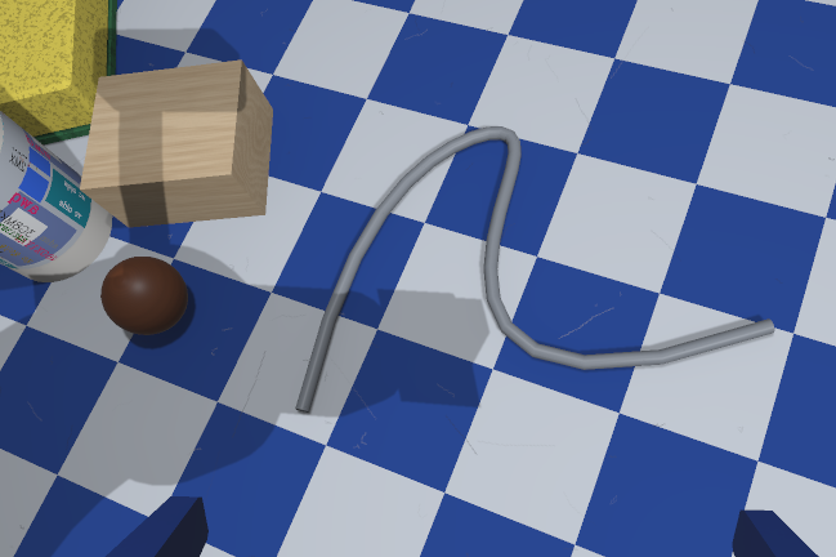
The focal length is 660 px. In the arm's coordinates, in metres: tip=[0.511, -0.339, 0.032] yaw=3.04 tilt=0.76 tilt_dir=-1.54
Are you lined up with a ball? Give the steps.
Ball: pixel (144, 295)
Where the gripper would land if lowered vertically: (510, 538)
Gap right in the image ≈ -0.142 m
Gap up in the image ≈ 0.088 m
Image right, in the arm's axes = (cos(yaw), sin(yaw)) = (cos(3.04), sin(3.04)) = (-0.995, 0.101)
Image up, in the arm's axes = (-sin(yaw), cos(yaw)) = (-0.101, -0.995)
Move = gap right × image right + gap up × image up = -0.142 × (-0.995, 0.101) + 0.088 × (-0.101, -0.995) = (0.132, -0.102) m
Goal = tip + move = (0.511, -0.339) + (0.132, -0.102) = (0.643, -0.441) m
Length of the move = √(0.132² + (-0.102)²) = 0.167 m
Lined up (within 0.02 m)? 0.167 ≥ 0.02, so no
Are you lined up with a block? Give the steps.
Block: pixel (179, 145)
Where the gripper would land if lowered vertically: (510, 538)
Gap right in the image ≈ -0.135 m
Gap up in the image ≈ 0.153 m
Image right, in the arm's axes = (cos(yaw), sin(yaw)) = (cos(3.04), sin(3.04)) = (-0.995, 0.101)
Image up, in the arm's axes = (-sin(yaw), cos(yaw)) = (-0.101, -0.995)
Move = gap right × image right + gap up × image up = -0.135 × (-0.995, 0.101) + 0.153 × (-0.101, -0.995) = (0.119, -0.166) m
Goal = tip + move = (0.511, -0.339) + (0.119, -0.166) = (0.630, -0.505) m
Length of the move = √(0.119² + (-0.166)²) = 0.204 m
Lined up (within 0.02 m)? 0.204 ≥ 0.02, so no
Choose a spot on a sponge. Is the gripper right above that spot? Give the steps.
Sponge: pixel (54, 63)
Where the gripper would land if lowered vertically: (510, 538)
Gap right in the image ≈ -0.202 m
Gap up in the image ≈ 0.200 m
Image right, in the arm's axes = (cos(yaw), sin(yaw)) = (cos(3.04), sin(3.04)) = (-0.995, 0.101)
Image up, in the arm's axes = (-sin(yaw), cos(yaw)) = (-0.101, -0.995)
Move = gap right × image right + gap up × image up = -0.202 × (-0.995, 0.101) + 0.200 × (-0.101, -0.995) = (0.181, -0.219) m
Goal = tip + move = (0.511, -0.339) + (0.181, -0.219) = (0.692, -0.558) m
Length of the move = √(0.181² + (-0.219)²) = 0.284 m
Lined up (within 0.02 m)? 0.284 ≥ 0.02, so no
